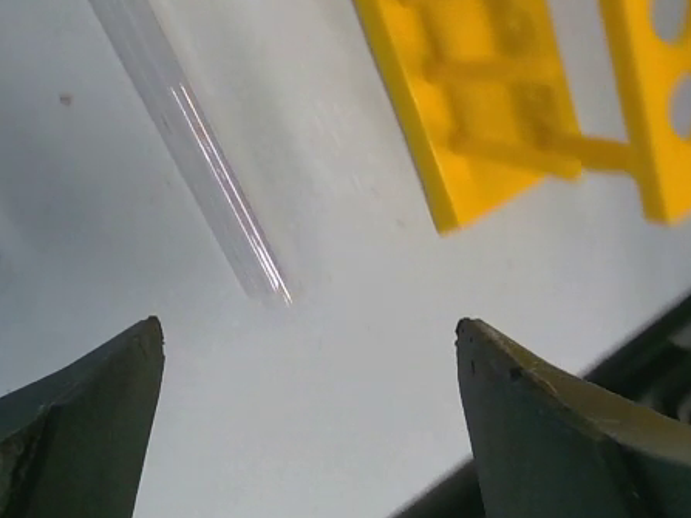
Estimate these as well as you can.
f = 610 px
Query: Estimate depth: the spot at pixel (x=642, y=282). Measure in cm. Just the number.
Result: 33.7
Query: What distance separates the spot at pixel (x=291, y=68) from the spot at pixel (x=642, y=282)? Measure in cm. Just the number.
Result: 22.7
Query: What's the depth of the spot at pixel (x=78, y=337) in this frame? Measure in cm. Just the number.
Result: 22.6
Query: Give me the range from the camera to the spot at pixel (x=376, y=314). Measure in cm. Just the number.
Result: 27.6
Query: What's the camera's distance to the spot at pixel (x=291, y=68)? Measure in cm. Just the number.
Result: 23.4
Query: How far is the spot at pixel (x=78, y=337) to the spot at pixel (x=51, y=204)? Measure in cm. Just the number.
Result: 5.2
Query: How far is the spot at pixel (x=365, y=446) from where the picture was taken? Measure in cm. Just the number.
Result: 29.2
